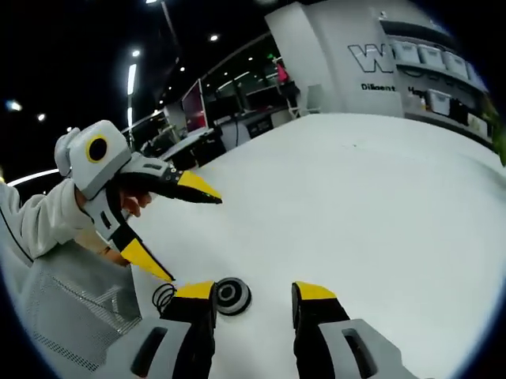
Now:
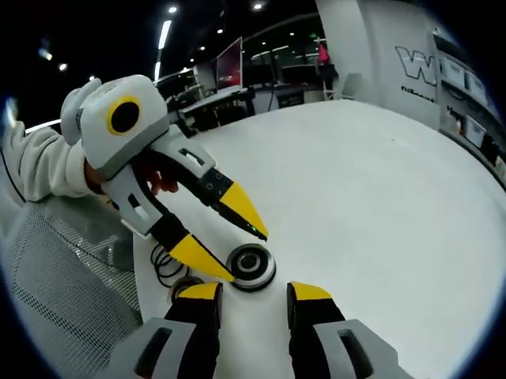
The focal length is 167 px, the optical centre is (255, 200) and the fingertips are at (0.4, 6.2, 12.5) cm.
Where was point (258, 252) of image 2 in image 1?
[233, 283]
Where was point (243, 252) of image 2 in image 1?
[222, 285]
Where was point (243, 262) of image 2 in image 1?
[222, 293]
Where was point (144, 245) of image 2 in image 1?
[144, 287]
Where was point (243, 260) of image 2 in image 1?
[223, 291]
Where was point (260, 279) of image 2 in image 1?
[237, 305]
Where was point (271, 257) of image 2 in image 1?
[245, 286]
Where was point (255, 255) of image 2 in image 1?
[231, 286]
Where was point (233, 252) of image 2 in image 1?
[215, 285]
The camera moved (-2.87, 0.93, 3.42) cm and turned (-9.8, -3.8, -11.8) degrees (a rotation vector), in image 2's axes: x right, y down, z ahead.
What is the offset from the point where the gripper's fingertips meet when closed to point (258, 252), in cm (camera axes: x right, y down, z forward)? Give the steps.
In image 1: (233, 283)
Lens distortion: too large to triangulate
Depth ≈ 13.6 cm
Right of the camera = (x - centre x) * depth / focal length = (258 - 255) * 13.6 / 167 = 0.2 cm
Down from the camera = (y - centre y) * depth / focal length = (252 - 200) * 13.6 / 167 = 4.2 cm
Offset = (right, down, depth) - fingertips = (0.2, 4.2, 13.6) - (0.4, 6.2, 12.5) = (-0.2, -2.0, 1.1) cm
Between the fingers? no
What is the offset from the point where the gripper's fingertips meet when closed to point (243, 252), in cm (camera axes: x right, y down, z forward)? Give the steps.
In image 1: (222, 285)
Lens distortion: too large to triangulate
Depth ≈ 13.9 cm
Right of the camera ≈ -1.0 cm
Down from the camera ≈ 4.5 cm
Offset = (right, down, depth) - fingertips = (-1.0, 4.5, 13.9) - (0.4, 6.2, 12.5) = (-1.4, -1.7, 1.4) cm
Between the fingers? maybe
